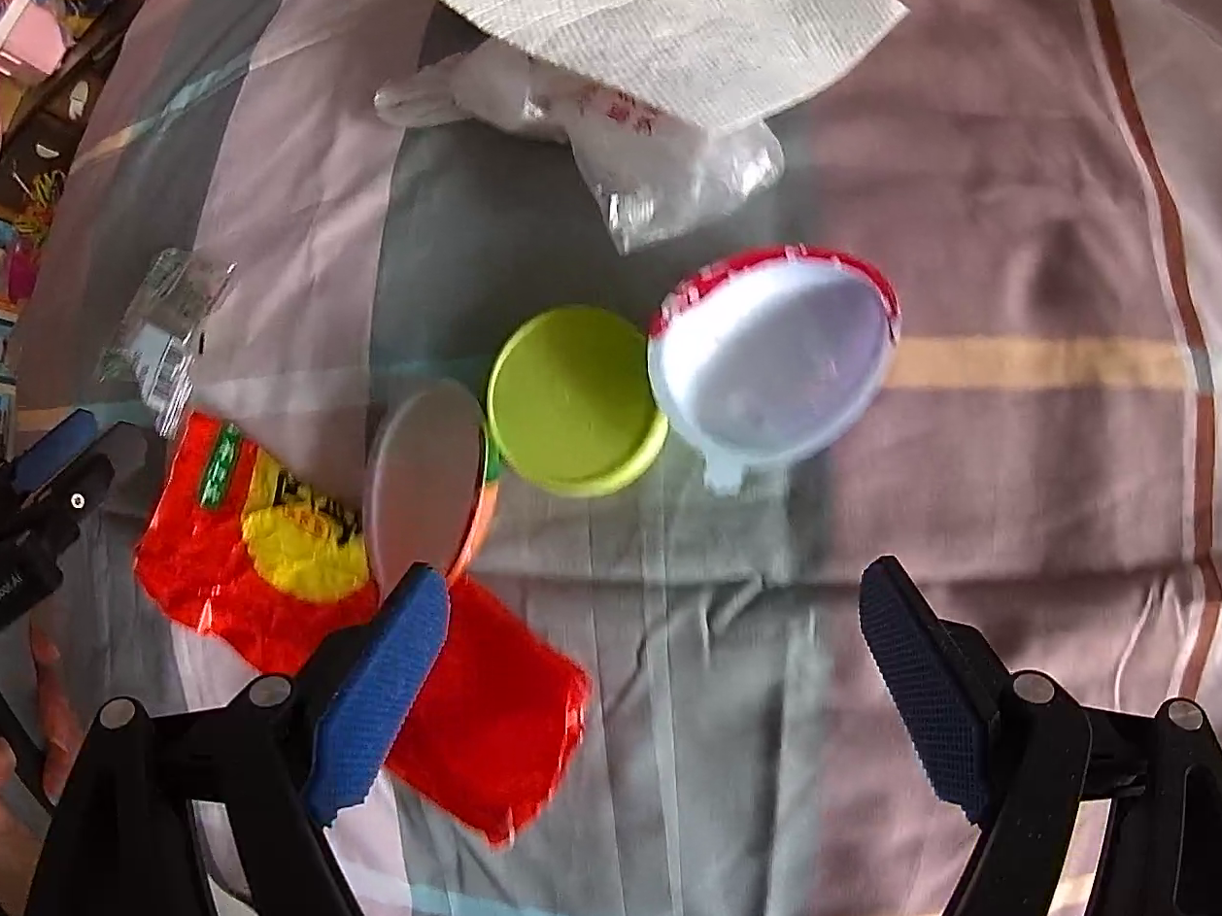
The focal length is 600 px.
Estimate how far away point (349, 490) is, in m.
0.196
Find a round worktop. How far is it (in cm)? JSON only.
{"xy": [1002, 194], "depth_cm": 16.9}
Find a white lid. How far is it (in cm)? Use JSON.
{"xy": [776, 367], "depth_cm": 16.4}
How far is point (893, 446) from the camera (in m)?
0.169
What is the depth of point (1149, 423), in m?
0.150
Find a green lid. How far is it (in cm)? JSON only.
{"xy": [571, 407], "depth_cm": 17.6}
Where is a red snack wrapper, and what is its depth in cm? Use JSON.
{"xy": [294, 562], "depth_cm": 18.9}
